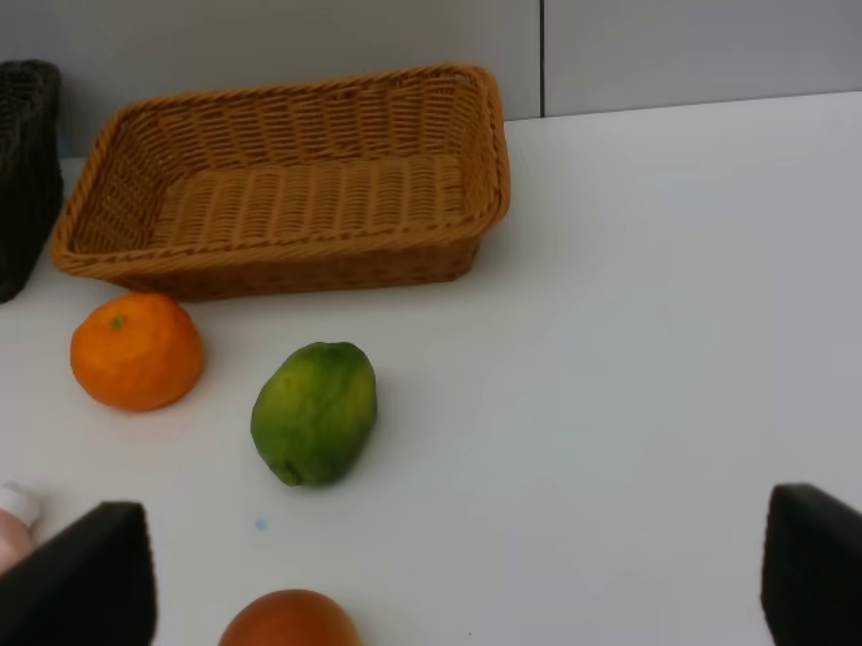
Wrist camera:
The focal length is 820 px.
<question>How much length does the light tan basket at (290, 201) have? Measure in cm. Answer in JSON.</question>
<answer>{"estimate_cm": 29.7}</answer>
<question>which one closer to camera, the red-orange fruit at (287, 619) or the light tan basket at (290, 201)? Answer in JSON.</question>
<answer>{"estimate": "red-orange fruit"}</answer>
